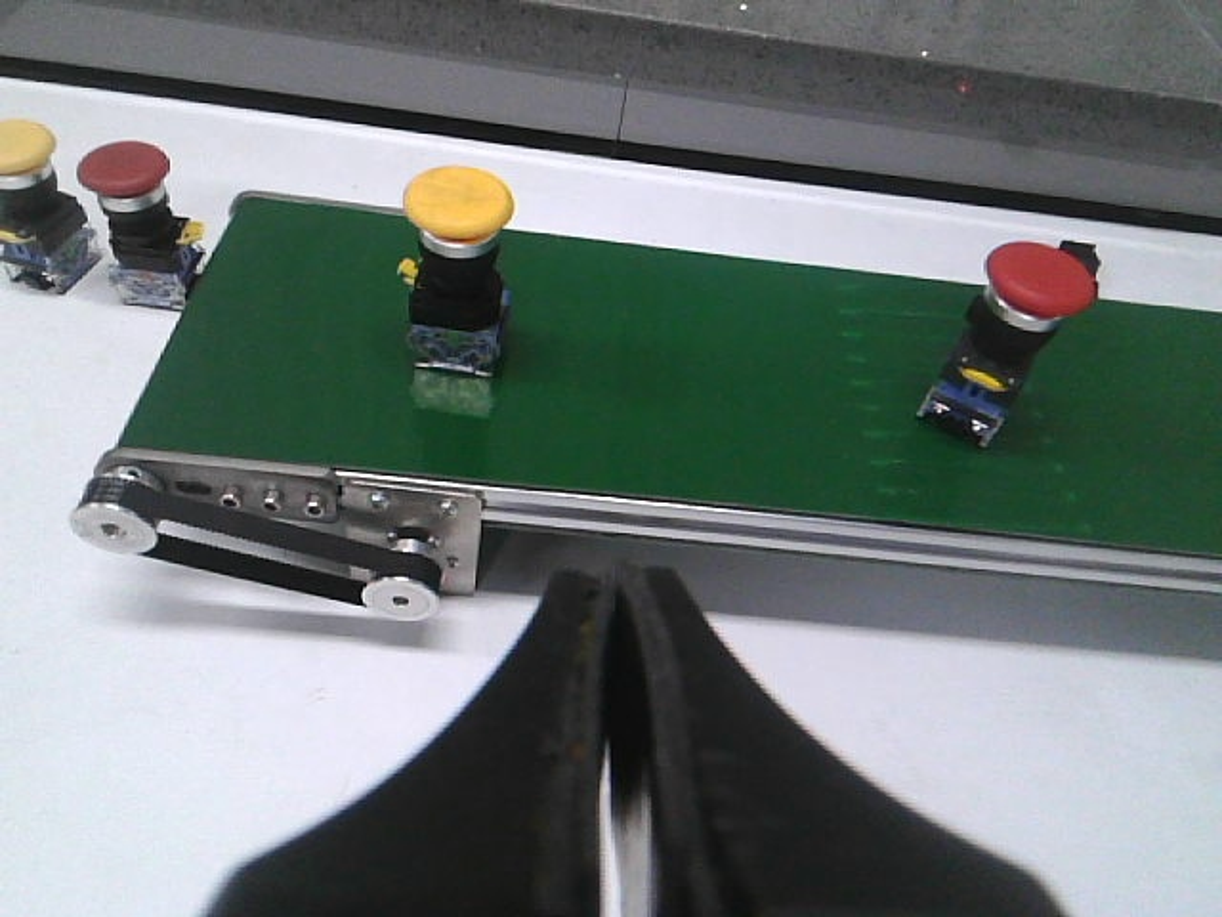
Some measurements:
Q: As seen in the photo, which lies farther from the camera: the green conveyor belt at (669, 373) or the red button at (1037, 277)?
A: green conveyor belt
